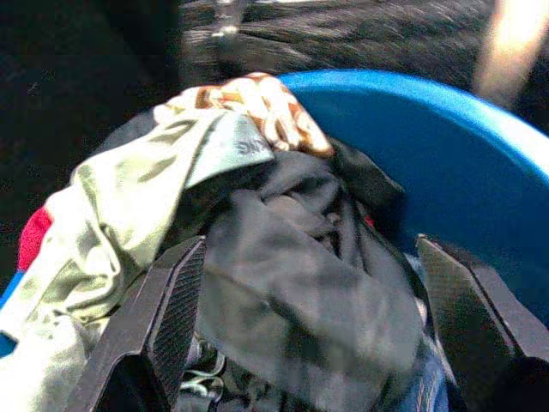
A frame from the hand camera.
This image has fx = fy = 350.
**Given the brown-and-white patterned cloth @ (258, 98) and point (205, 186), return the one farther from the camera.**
The brown-and-white patterned cloth @ (258, 98)

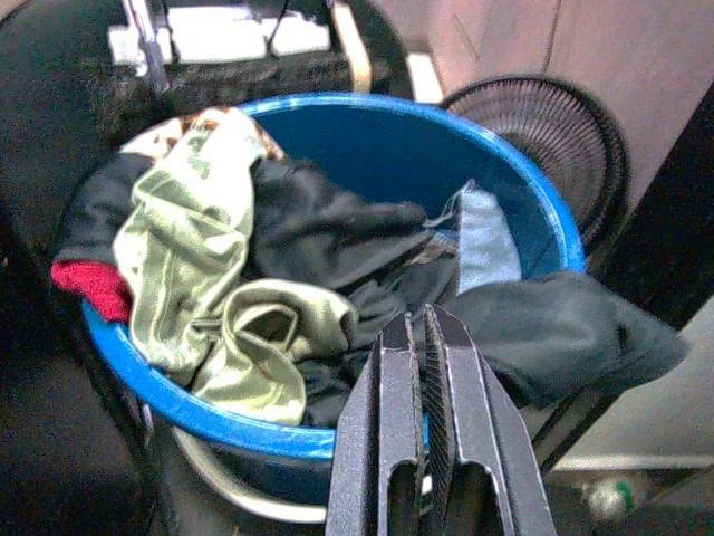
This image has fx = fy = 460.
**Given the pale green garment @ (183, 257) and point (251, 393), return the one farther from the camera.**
The pale green garment @ (183, 257)

